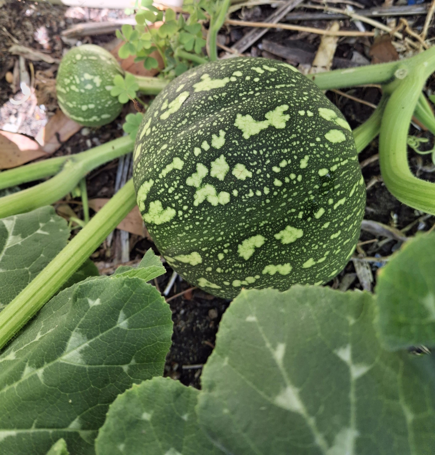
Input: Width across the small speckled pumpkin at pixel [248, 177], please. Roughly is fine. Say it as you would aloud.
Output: fifteen centimetres
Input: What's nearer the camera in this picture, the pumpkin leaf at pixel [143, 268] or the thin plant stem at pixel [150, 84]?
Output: the pumpkin leaf
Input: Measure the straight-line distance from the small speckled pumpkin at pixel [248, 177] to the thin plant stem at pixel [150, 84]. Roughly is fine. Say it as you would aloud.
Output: sixteen centimetres
